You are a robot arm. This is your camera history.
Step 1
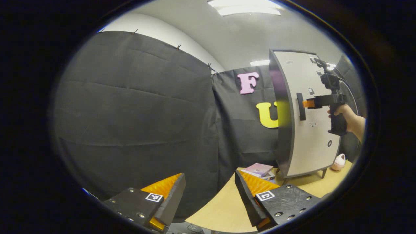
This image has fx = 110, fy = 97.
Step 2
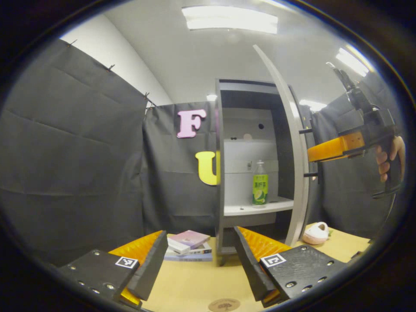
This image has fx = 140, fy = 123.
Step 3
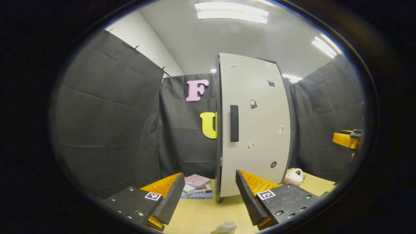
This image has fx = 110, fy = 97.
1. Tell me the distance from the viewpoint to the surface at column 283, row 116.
about 45.5 cm
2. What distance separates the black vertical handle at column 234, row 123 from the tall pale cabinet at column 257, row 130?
about 12.6 cm
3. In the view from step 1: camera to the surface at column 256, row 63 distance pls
about 286.2 cm
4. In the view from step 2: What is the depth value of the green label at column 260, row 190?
about 53.1 cm
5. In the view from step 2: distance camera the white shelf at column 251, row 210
about 50.0 cm
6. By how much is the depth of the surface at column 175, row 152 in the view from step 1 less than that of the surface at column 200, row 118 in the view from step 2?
61.3 cm
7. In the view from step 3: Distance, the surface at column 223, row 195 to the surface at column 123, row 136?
about 87.9 cm
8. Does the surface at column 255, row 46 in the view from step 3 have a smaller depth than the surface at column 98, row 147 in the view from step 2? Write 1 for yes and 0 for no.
0
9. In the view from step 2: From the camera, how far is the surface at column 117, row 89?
about 92.9 cm
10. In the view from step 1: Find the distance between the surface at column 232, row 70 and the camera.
about 141.7 cm
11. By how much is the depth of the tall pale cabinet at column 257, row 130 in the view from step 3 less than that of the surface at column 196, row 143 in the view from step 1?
51.5 cm
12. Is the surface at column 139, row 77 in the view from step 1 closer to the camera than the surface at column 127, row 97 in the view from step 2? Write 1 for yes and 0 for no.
1
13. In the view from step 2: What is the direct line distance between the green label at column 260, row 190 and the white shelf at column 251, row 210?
about 10.2 cm
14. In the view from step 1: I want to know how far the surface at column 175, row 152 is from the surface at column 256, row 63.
about 369.6 cm
